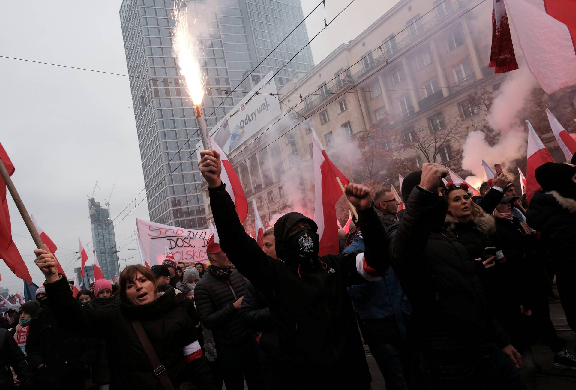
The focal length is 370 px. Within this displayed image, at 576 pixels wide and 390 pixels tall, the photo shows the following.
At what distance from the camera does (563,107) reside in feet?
53.3

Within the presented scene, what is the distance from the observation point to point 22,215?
2328mm

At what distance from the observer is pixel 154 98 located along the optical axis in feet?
227

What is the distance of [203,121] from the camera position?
1.69m

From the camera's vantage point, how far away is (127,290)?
2684mm

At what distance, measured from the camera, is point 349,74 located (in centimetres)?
3023

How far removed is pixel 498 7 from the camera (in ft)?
16.0

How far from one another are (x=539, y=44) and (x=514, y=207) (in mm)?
2887

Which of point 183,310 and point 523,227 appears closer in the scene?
point 183,310

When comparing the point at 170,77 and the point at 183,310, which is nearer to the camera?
the point at 183,310

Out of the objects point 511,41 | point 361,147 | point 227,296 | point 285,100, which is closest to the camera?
point 227,296

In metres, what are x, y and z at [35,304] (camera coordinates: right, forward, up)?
(-3.73, 5.54, -1.61)

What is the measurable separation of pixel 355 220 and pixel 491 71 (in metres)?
20.9

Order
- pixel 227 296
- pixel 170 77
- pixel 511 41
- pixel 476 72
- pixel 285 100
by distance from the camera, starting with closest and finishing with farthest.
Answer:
pixel 227 296 → pixel 511 41 → pixel 476 72 → pixel 285 100 → pixel 170 77

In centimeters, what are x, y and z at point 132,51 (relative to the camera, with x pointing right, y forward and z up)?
(-3102, 7475, 2856)

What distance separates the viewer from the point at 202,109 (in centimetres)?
187

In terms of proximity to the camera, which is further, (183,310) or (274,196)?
(274,196)

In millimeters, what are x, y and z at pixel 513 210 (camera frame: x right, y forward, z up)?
(3536, 5871, -247)

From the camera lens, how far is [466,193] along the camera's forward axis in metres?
3.11

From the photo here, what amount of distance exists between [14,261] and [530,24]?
19.2 ft

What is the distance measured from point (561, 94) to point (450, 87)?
7.16m

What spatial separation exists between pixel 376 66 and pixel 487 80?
359 inches

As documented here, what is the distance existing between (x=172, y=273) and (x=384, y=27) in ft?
87.1
